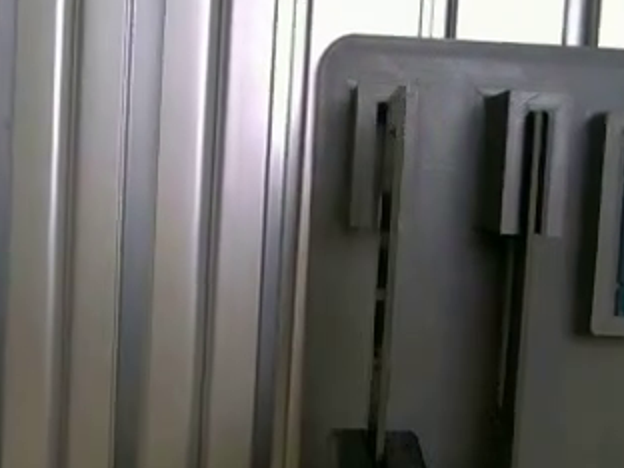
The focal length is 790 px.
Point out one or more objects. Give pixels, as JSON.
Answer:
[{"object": "ram", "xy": [379, 321]}]

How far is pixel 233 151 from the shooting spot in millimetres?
217

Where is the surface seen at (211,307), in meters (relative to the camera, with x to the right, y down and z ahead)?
(-0.028, 0.020, 0.220)

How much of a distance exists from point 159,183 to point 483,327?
96 mm

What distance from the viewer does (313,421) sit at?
216 mm

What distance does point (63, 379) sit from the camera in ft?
0.725

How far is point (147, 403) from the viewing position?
22.1 centimetres

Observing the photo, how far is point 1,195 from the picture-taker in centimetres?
21.8

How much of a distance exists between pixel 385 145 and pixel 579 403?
8.8 cm

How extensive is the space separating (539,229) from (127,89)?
11.5cm

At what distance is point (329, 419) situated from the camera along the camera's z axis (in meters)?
0.215

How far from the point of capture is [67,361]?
22.0 cm

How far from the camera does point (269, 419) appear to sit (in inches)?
8.70

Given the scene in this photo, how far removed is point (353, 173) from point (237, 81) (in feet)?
0.145

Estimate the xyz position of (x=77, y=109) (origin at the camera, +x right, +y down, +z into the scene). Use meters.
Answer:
(-0.065, -0.034, 0.216)
